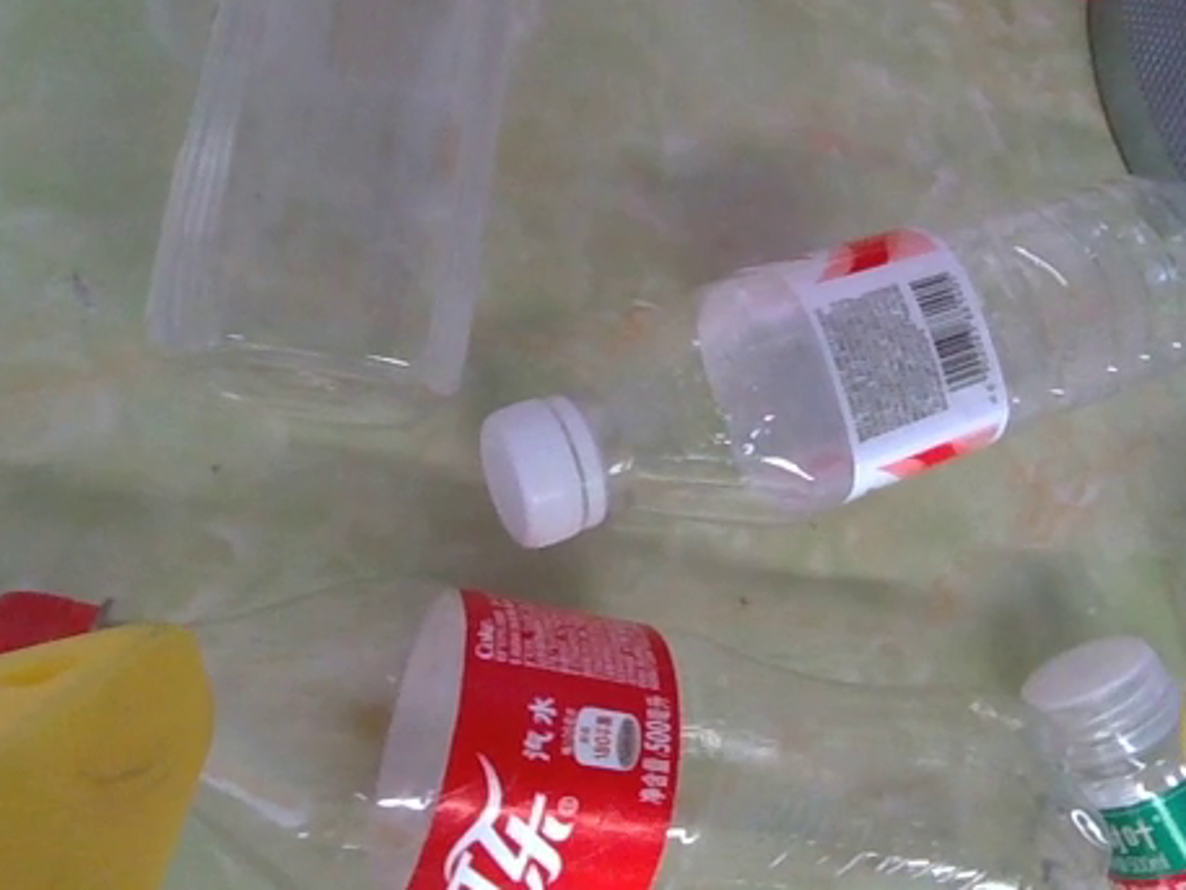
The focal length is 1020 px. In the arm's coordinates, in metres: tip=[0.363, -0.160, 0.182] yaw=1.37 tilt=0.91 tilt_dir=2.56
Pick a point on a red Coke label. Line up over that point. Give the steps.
Red Coke label: at (559, 792)
Where the gripper would land: (439, 618)
Gap right in the picture ≈ 0.021 m
Gap up in the picture ≈ -0.030 m
Picture right, in the arm's axes = (cos(yaw), sin(yaw)) = (cos(1.37), sin(1.37)) = (0.199, 0.980)
Picture up, in the arm's axes = (-sin(yaw), cos(yaw)) = (-0.980, 0.199)
Move = gap right × picture right + gap up × picture up = 0.021 × (0.199, 0.980) + (-0.030) × (-0.980, 0.199) = (0.034, 0.015) m
Goal = tip + move = (0.363, -0.160) + (0.034, 0.015) = (0.397, -0.145) m
Length of the move = √(0.034² + 0.015²) = 0.037 m
Already lined up (within 0.02 m)? 0.037 ≥ 0.02, so no
